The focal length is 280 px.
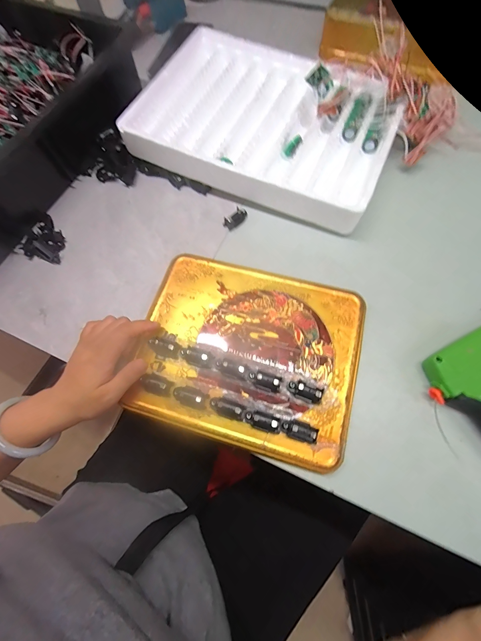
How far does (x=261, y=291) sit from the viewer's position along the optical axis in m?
0.325

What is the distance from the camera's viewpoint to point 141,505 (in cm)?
36.2

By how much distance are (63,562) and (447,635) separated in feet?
1.057

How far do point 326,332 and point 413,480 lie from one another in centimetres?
15.7

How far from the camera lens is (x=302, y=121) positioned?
0.390 m

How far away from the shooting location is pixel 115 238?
0.372 m

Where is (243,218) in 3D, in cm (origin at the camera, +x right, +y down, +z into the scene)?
(0.4, -13.9, 37.6)

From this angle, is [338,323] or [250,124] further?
[250,124]

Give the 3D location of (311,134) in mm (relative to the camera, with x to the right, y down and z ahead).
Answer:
(98, -255, 379)

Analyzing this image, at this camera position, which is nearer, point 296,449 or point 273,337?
point 296,449

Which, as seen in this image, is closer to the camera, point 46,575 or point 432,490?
point 46,575

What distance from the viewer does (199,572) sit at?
1.093ft

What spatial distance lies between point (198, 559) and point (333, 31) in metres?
0.793

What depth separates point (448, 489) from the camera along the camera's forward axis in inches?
9.86

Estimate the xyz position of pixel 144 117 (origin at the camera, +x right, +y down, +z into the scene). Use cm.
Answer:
(-13.4, -28.3, 38.5)

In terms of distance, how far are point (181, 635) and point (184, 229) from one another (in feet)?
1.512

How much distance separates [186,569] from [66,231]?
1.498 ft

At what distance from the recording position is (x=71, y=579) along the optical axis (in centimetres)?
21.6

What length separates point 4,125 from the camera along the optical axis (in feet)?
1.287

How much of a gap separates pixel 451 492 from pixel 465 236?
0.298 m

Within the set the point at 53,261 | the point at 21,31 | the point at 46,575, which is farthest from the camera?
the point at 21,31

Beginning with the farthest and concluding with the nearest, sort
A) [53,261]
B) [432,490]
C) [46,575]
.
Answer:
1. [53,261]
2. [432,490]
3. [46,575]

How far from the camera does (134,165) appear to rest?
41.6 centimetres
